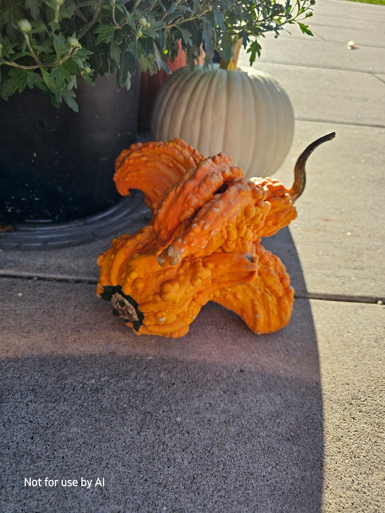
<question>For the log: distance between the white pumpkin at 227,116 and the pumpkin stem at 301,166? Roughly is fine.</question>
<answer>approximately 179 mm</answer>
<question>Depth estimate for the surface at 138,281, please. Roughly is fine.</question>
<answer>approximately 653 mm</answer>
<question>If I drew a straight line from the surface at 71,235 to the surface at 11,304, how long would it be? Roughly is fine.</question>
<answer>approximately 148 mm</answer>
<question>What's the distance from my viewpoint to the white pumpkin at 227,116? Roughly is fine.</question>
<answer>approximately 881 mm</answer>
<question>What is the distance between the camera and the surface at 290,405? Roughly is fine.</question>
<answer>approximately 656 mm</answer>
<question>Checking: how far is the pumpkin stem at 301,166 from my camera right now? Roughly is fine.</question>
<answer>approximately 740 mm</answer>
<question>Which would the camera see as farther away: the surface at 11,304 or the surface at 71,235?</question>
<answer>the surface at 71,235</answer>
